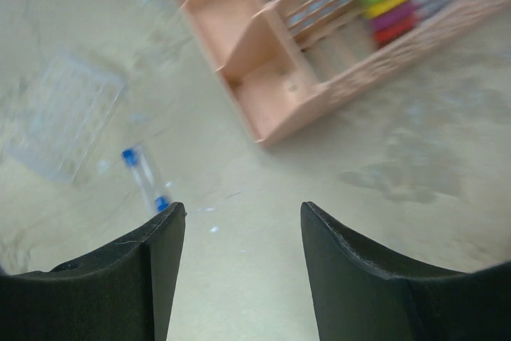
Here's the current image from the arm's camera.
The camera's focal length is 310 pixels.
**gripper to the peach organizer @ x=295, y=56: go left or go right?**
right

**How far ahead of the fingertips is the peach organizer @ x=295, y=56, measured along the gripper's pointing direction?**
13.8 cm

